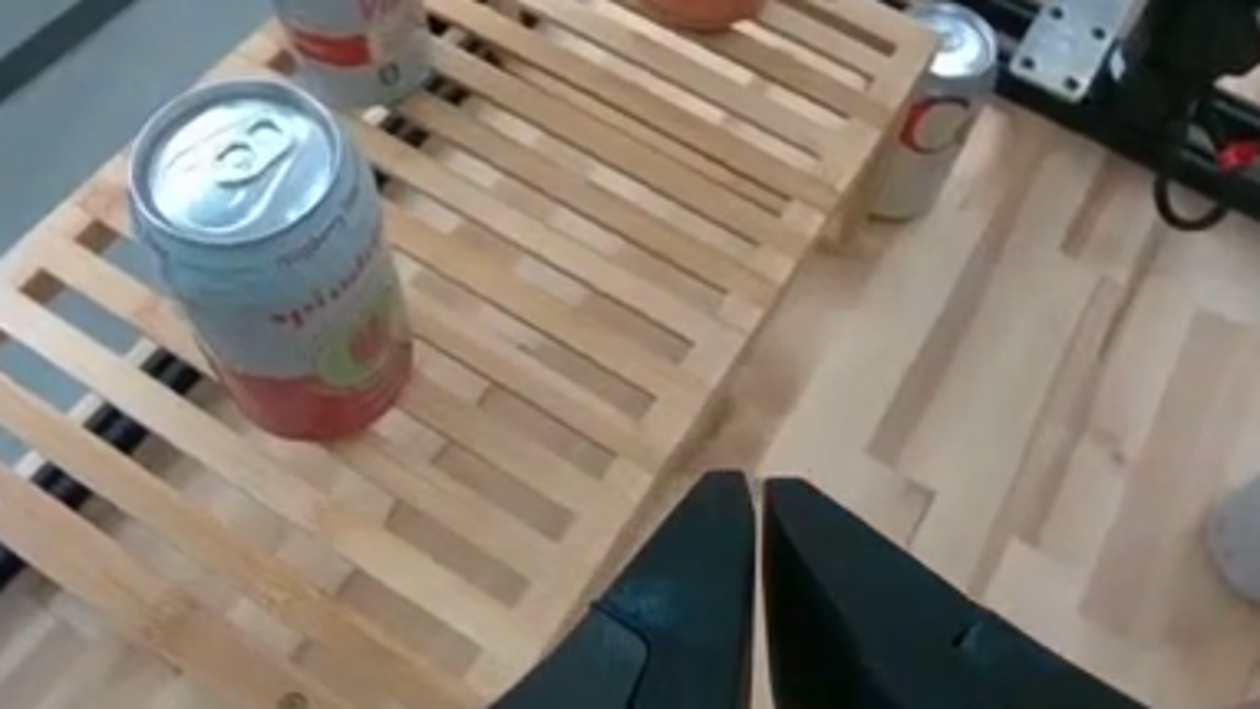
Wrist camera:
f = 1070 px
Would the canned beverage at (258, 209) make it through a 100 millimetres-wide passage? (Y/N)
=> Y
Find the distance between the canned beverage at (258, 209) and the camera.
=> Its depth is about 27 centimetres.
